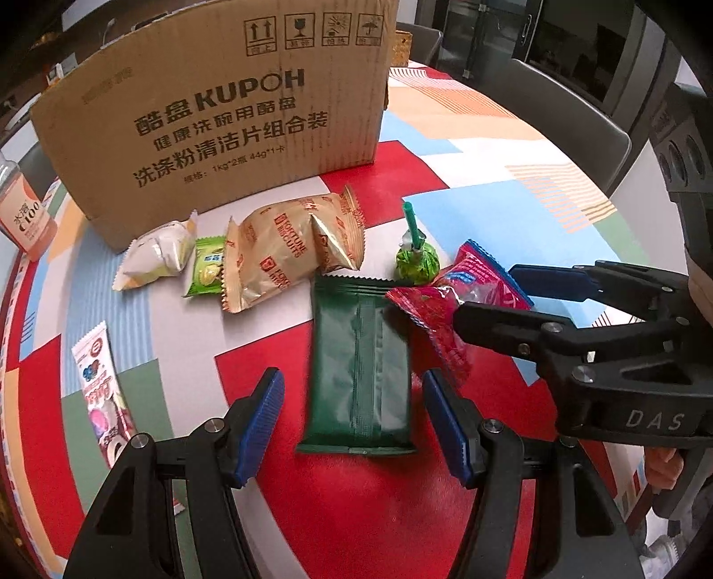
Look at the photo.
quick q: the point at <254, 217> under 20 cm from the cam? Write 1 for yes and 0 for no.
1
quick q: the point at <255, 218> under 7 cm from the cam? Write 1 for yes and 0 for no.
0
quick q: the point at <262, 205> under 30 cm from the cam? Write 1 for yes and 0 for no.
1
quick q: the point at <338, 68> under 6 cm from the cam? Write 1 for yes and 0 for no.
0
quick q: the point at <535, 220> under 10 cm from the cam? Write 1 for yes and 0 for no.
0
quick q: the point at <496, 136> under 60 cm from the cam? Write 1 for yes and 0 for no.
1
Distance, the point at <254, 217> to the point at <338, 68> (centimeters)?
10.7 cm
